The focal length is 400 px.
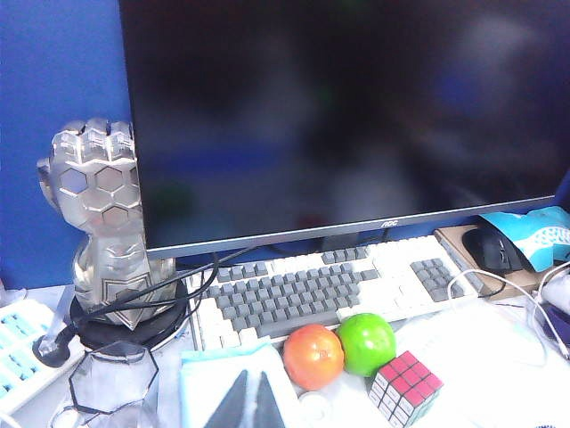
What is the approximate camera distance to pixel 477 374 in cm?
55.7

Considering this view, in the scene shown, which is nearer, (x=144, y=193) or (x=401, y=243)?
(x=144, y=193)

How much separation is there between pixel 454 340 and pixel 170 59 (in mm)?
536

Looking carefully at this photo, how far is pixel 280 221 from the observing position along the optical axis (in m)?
0.465

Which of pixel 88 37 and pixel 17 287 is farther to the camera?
pixel 17 287

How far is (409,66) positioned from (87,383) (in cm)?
45.2

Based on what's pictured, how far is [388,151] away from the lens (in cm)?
46.0

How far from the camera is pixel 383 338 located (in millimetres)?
505

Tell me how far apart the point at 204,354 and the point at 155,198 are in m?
0.216

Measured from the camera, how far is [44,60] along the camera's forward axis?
0.422m

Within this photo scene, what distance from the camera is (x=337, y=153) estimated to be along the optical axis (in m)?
0.435

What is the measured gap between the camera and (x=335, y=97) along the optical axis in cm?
39.2

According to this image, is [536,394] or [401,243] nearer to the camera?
[536,394]

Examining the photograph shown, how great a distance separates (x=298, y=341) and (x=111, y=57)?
387 millimetres

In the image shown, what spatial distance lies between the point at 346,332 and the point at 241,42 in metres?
0.362

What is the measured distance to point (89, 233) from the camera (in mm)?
453

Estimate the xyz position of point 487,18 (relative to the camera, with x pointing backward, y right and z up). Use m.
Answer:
(-0.401, 0.192, 0.194)

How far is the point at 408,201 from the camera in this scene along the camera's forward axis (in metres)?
0.527

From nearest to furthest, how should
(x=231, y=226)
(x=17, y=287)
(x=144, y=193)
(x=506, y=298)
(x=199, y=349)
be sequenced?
(x=144, y=193), (x=231, y=226), (x=199, y=349), (x=17, y=287), (x=506, y=298)

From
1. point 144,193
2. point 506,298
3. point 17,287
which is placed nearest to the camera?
point 144,193

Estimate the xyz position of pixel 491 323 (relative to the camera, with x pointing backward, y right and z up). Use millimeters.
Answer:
(-637, 311, -170)

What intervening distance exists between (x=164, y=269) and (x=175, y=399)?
0.155 m

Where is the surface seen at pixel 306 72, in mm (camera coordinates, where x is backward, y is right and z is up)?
(-366, 13, 129)
